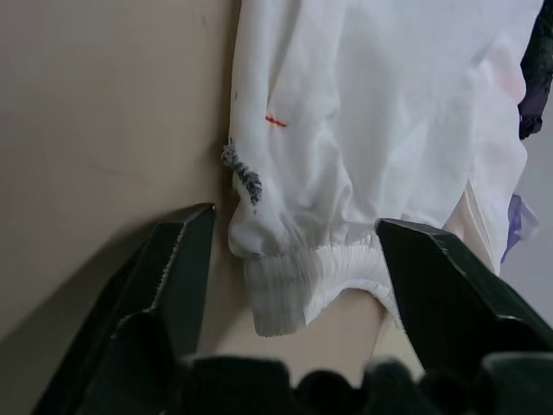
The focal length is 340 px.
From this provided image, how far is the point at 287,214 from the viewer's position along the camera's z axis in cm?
10.2

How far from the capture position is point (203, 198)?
0.093 m

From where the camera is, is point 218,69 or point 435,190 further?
point 435,190

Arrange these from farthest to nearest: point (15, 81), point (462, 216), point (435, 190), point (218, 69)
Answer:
point (462, 216), point (435, 190), point (218, 69), point (15, 81)

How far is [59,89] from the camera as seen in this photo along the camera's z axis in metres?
0.065

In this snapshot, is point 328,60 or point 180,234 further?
point 328,60

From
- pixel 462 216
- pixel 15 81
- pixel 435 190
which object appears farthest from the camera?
pixel 462 216

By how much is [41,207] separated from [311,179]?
68 mm

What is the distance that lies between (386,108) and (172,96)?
0.075 metres

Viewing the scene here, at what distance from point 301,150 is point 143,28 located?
5.0 centimetres

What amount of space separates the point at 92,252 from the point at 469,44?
6.67 inches

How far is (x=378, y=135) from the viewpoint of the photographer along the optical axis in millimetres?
120

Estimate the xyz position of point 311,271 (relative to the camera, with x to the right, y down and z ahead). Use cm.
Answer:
(1.2, 2.1, 10.7)

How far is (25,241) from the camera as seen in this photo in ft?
0.219

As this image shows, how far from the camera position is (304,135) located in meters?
0.098

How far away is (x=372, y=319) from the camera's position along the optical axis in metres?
0.225

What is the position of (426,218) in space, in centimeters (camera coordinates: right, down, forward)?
(7.4, 0.7, 16.7)

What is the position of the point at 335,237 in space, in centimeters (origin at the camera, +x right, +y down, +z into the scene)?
(2.1, 1.1, 11.6)

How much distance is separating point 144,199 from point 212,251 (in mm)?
24

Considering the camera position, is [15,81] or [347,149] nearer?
[15,81]

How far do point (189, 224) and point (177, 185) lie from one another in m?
0.015

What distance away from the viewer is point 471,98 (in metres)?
0.158

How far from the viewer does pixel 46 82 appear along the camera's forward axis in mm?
64
